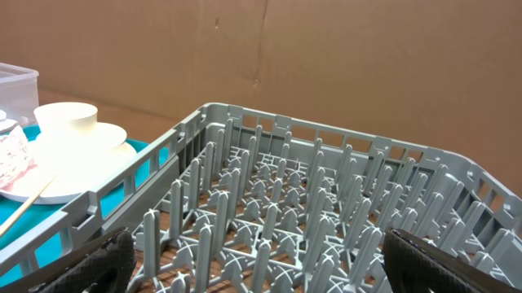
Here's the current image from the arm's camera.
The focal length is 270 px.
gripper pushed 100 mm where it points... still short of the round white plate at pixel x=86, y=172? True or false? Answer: True.
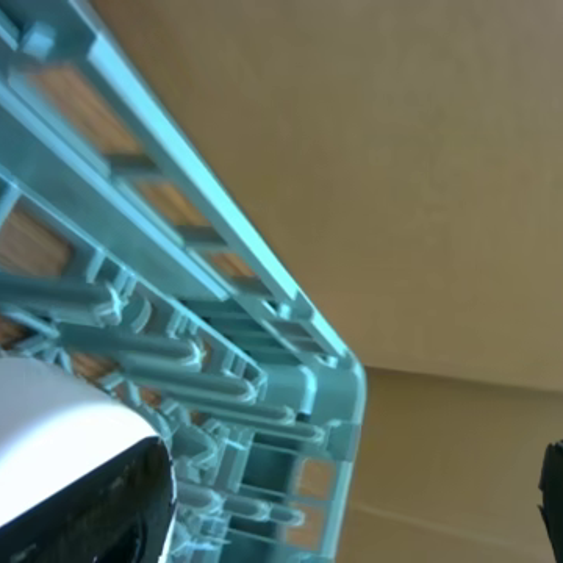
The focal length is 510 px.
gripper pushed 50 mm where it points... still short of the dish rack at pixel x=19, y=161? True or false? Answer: True.
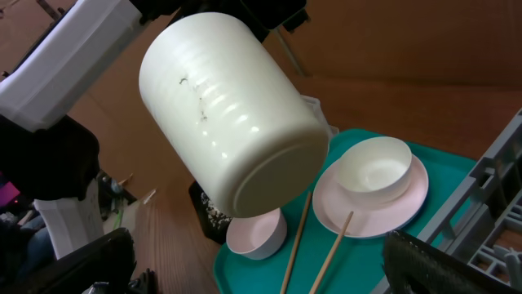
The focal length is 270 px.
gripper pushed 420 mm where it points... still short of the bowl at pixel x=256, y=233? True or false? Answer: False.
